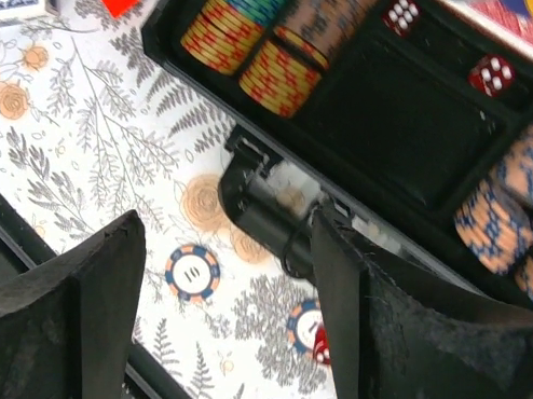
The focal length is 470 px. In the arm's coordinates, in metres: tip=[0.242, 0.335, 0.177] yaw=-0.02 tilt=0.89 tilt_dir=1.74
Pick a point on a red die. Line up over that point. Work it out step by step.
Red die: at (490, 77)
Spot straight below the gripper: (287, 187)
Error right in the picture ≈ 0.119 m
Error up in the picture ≈ 0.065 m
Picture right, in the arm's axes = (cos(yaw), sin(yaw)) = (cos(-0.02), sin(-0.02)) = (1.000, -0.020)
Picture up, in the arm's axes = (-sin(yaw), cos(yaw)) = (0.020, 1.000)
Move = error right * picture right + error up * picture up = 0.119 * (1.000, -0.020) + 0.065 * (0.020, 1.000) = (0.120, 0.063) m
Target = tip + move = (0.242, 0.335) + (0.120, 0.063) = (0.362, 0.398) m
Length of the move = sqrt(0.120^2 + 0.063^2) = 0.136 m
Lined up before moving (within 0.02 m)? 0.136 >= 0.02, so no
